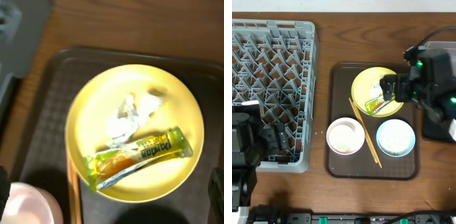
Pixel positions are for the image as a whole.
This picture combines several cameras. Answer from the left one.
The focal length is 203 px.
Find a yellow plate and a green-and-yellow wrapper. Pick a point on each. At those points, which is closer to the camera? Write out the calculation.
Yellow plate: pixel (95, 106), depth ≈ 29.8 cm
Green-and-yellow wrapper: pixel (139, 155), depth ≈ 25.7 cm
Depths: 25.7 < 29.8
Answer: green-and-yellow wrapper
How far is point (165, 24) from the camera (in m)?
0.32
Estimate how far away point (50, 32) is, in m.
0.38
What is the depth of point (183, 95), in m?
0.27
